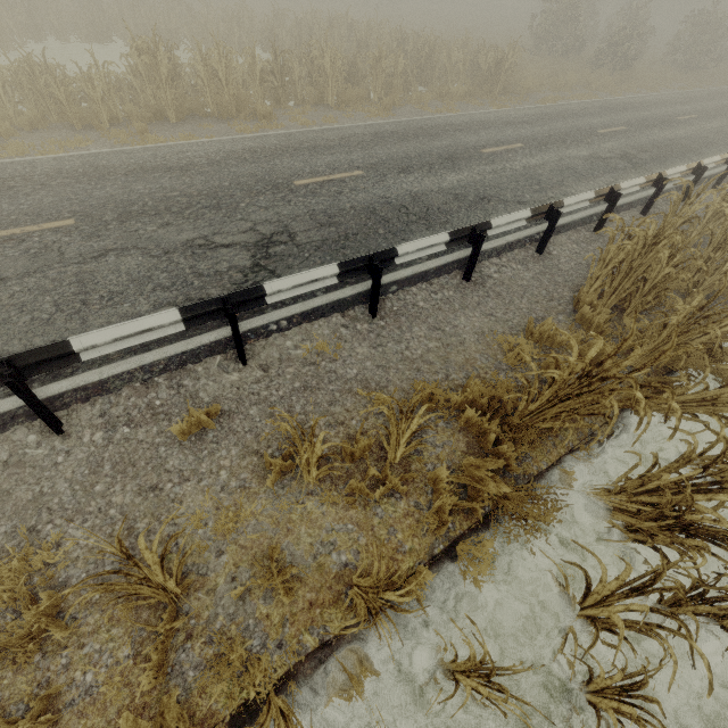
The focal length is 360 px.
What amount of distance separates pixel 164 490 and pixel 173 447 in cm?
48

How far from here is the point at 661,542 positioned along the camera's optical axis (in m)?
3.56

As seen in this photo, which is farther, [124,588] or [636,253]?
[636,253]

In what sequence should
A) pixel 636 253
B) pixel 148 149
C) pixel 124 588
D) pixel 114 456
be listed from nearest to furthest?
pixel 124 588
pixel 114 456
pixel 636 253
pixel 148 149

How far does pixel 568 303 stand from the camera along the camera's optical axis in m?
6.25

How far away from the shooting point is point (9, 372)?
10.7ft

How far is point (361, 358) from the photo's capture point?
16.3 feet

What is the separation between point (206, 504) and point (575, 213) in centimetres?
931

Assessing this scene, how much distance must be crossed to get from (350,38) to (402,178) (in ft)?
52.9

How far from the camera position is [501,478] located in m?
4.07

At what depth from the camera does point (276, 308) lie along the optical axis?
5273 mm

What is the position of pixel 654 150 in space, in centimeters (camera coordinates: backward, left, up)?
(-1193, -953, 699)

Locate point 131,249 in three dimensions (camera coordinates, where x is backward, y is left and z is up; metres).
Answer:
(-5.77, 3.69, 1.81)

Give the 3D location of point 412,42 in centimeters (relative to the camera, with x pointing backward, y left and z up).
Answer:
(-1762, -234, 1556)

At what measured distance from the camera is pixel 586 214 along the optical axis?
8.38 m

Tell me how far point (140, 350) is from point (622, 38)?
103 feet

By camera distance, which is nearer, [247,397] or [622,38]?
[247,397]

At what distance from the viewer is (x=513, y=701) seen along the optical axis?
3350mm

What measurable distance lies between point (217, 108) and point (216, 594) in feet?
45.7

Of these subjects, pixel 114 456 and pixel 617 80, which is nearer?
pixel 114 456

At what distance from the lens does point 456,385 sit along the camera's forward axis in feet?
15.8

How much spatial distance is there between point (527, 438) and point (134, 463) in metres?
4.19

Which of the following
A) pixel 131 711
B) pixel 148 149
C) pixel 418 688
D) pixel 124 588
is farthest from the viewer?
pixel 148 149
